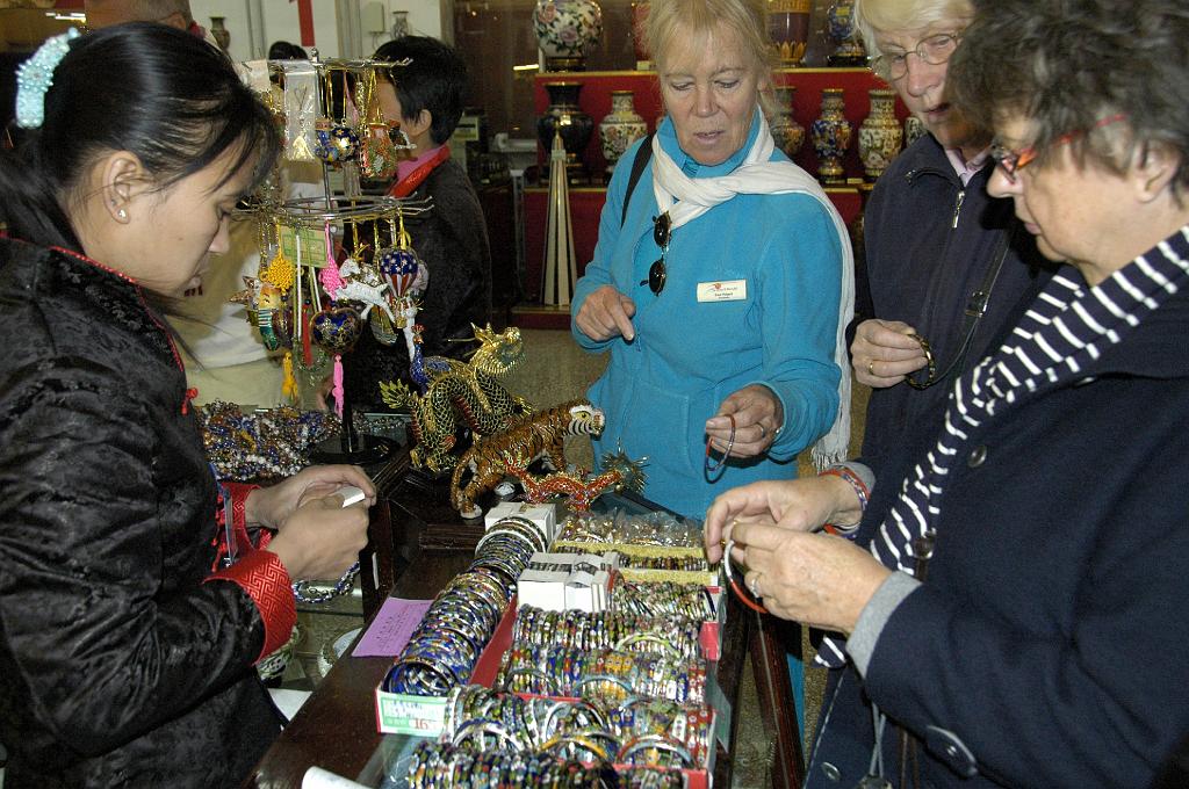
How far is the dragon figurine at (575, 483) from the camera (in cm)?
183.2
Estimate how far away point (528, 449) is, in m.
1.926
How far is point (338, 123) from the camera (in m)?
2.084
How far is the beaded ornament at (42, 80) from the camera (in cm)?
106.7
